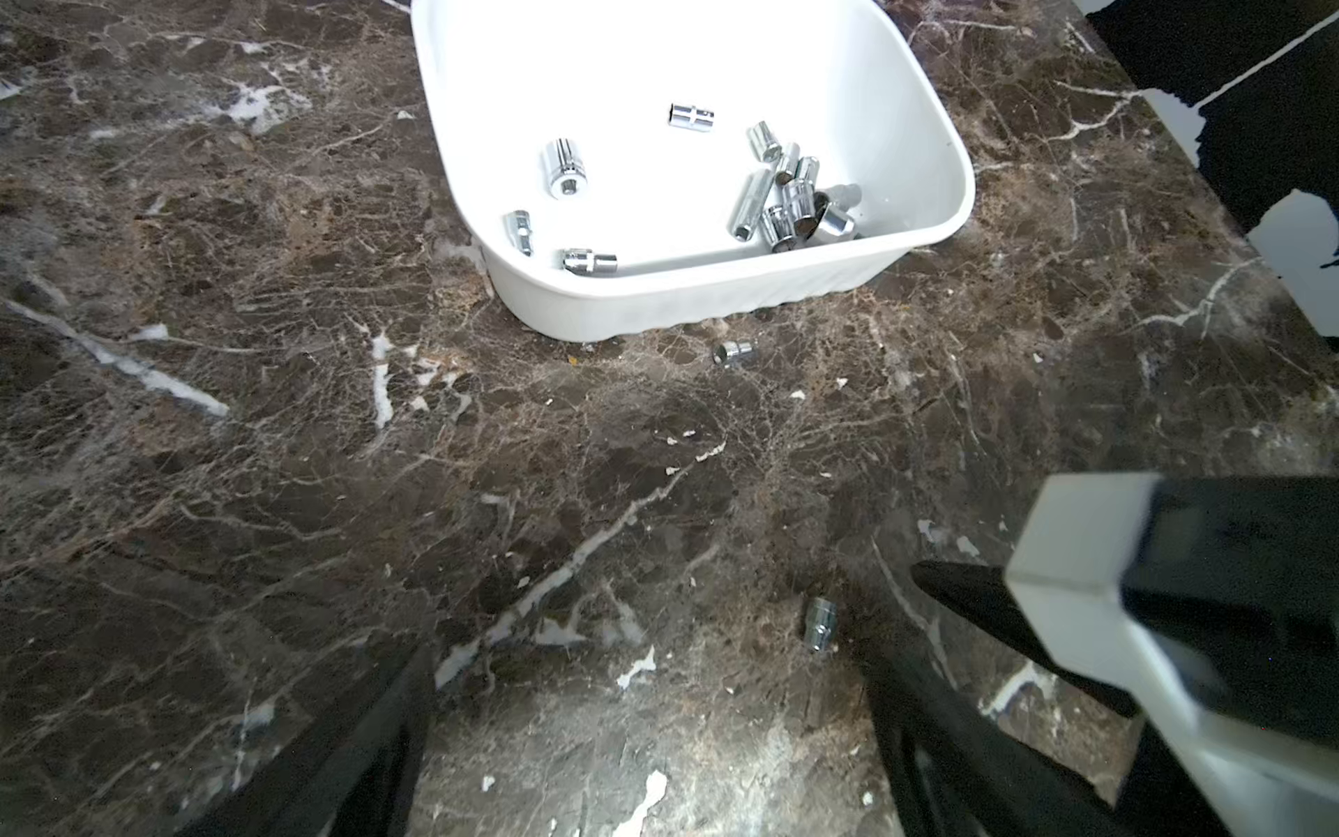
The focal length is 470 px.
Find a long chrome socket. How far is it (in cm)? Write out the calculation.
Position in the image: (583, 257)
Opposite edges: (563, 262), (616, 262)
Span in the image = 616 − 563 = 53 px
Real span ≈ 2.6 cm
Distance from the camera = focal length × real span / span in the image = 470 × 2.6 / 53 = 23.1 cm
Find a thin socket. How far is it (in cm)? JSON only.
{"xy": [760, 184], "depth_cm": 26.7}
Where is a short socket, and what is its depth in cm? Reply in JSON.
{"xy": [565, 161], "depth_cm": 24.7}
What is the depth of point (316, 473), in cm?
17.9
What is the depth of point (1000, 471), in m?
0.261
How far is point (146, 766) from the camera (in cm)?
14.3
